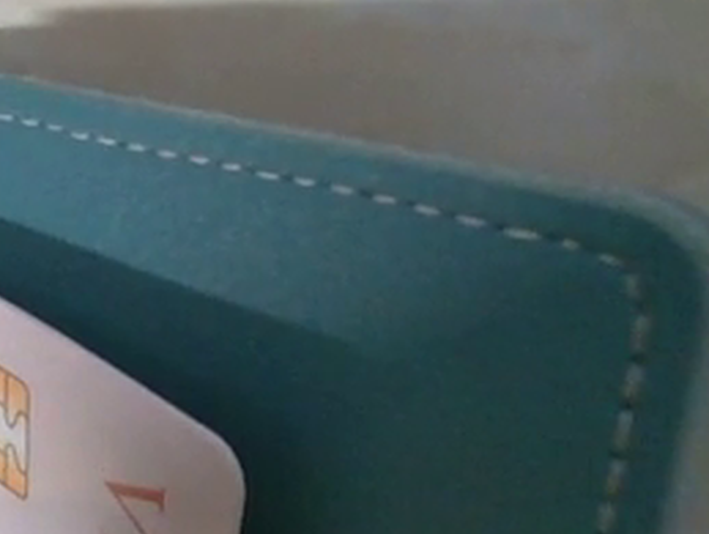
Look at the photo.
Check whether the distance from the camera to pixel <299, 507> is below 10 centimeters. Yes.
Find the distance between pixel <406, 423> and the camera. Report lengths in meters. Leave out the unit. 0.077
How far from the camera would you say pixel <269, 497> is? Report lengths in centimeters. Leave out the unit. 8.3
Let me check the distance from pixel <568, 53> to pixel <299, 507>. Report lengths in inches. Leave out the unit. 1.5
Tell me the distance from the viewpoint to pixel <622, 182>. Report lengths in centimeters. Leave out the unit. 7.7
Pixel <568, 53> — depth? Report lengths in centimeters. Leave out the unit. 7.7
